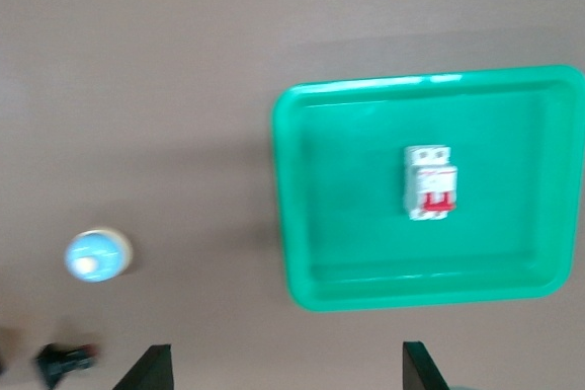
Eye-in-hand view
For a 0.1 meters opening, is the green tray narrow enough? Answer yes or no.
No
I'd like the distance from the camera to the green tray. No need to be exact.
That's 0.49 meters.
